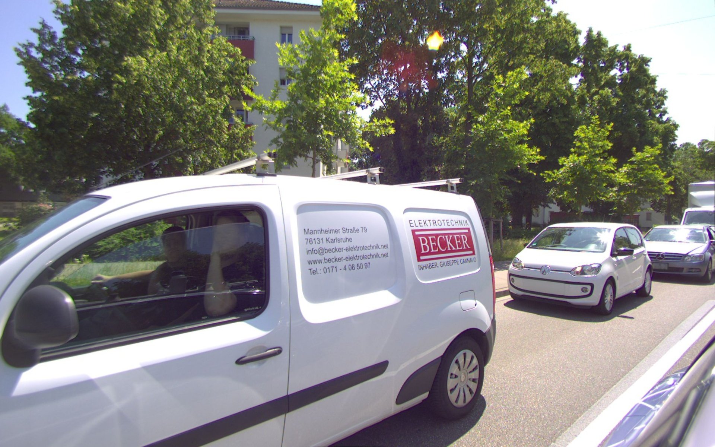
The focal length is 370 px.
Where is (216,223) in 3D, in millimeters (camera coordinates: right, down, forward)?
(-670, 20, 1816)

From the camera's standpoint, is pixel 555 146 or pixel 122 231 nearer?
pixel 122 231

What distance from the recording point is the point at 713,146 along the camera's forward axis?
48111mm

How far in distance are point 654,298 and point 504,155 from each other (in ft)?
21.6

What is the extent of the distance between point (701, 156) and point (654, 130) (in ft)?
79.2

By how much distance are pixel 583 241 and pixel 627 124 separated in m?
30.5

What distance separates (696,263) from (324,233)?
37.0 ft

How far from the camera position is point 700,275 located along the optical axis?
9.30 metres

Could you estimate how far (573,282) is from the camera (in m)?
5.95

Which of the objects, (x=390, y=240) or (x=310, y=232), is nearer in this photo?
(x=310, y=232)

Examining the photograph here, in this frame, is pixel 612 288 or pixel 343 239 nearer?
pixel 343 239

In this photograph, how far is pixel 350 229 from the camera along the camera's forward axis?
2277mm

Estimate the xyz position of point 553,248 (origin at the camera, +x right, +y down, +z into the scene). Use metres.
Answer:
(3.67, 0.52, 6.74)

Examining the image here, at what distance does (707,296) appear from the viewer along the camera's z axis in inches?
291

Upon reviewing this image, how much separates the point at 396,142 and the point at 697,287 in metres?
10.9

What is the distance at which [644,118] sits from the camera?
3185 cm

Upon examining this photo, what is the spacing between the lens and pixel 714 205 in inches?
636

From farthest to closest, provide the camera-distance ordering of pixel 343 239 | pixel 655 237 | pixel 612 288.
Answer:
1. pixel 655 237
2. pixel 612 288
3. pixel 343 239

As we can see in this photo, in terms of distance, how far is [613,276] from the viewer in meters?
6.15

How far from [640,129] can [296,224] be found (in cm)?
4154

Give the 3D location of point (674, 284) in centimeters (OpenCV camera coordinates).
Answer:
(769, 149, 884)

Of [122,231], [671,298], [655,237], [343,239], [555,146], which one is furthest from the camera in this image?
[555,146]

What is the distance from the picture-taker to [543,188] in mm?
24488
